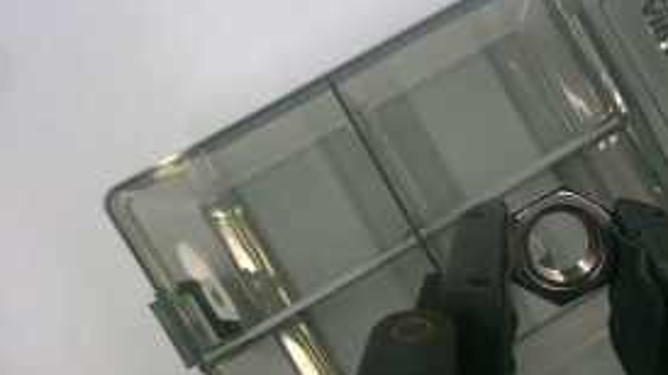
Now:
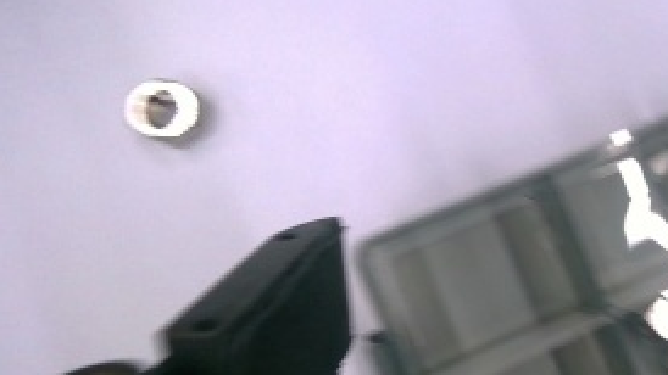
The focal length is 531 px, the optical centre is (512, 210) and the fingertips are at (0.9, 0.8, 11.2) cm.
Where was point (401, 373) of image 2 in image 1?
[182, 329]
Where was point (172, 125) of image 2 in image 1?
out of view
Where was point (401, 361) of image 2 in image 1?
[179, 315]
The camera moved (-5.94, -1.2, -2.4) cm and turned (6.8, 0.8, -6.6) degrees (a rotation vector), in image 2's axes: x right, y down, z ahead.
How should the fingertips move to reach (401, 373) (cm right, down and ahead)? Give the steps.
In image 1: (182, 329)
Lens distortion: small
Corrected for the turn = (182, 329) rotated by (-6.8, -0.8, 6.6) degrees = (146, 357)
Shift in x = 146 - 401 = -255 px
Pixels from centre = 146 - 512 = -366 px
Depth = (focal length * move right - pixels from centre * move ahead) / shift = (531 * (-5.94) - (-366) * (-2.4)) / (-255) = (-3154.14 - 878.4) / (-255) = -4032.54 / (-255) = 15.8 cm
Right of the camera = (x - centre x) * depth / focal length = (401 - 512) * 15.8 / 531 = -3.3 cm
Down from the camera = (y - centre y) * depth / focal length = (373 - 210) * 15.8 / 531 = 4.9 cm
Offset = (right, down, depth) - fingertips = (-3.3, 4.9, 15.8) - (0.9, 0.8, 11.2) = (-4.2, 4.1, 4.6) cm
Is that point where the fingertips would close? no
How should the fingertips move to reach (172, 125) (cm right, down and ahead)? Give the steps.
In image 1: out of view, so can't triangulate
Estimated depth ~ 18.5 cm
Right of the camera ~ -12.0 cm
Down from the camera ~ -3.0 cm
Offset = (right, down, depth) - fingertips = (-12.0, -3.0, 18.5) - (0.9, 0.8, 11.2) = (-12.9, -3.8, 7.3) cm
Is that point where the fingertips would close? no
